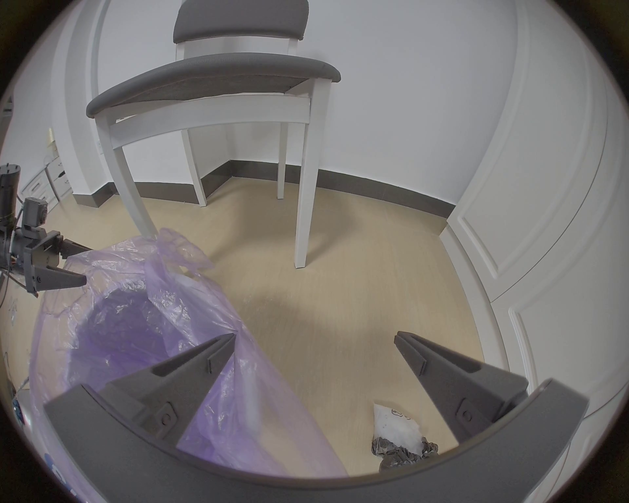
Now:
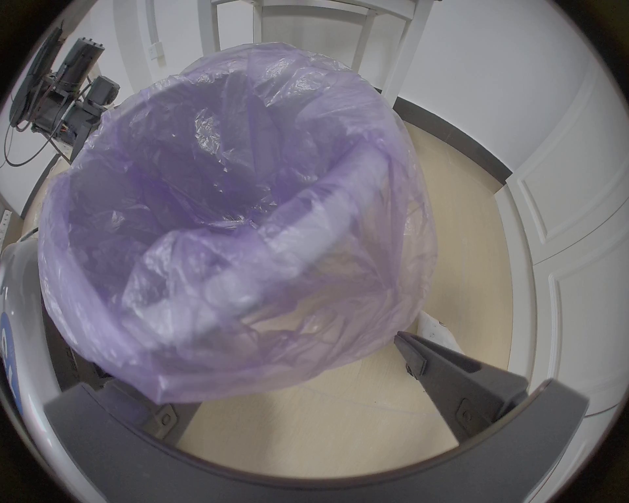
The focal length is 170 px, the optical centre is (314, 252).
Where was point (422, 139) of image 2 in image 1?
[358, 207]
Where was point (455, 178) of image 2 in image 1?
[395, 240]
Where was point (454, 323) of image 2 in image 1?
[414, 396]
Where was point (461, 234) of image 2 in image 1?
[409, 304]
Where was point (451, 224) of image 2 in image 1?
[396, 298]
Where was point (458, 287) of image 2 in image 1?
hidden
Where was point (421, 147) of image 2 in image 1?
[358, 218]
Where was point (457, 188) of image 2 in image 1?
[399, 251]
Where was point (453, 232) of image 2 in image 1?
[400, 306]
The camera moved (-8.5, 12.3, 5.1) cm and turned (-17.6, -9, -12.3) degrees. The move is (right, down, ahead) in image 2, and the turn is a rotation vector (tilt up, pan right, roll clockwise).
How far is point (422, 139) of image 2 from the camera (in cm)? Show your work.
In image 1: (358, 207)
Lens distortion: too large to triangulate
Depth by eye ≈ 55.1 cm
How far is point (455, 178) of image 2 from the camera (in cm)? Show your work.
In image 1: (395, 240)
Lens distortion: too large to triangulate
Depth by eye ≈ 47.1 cm
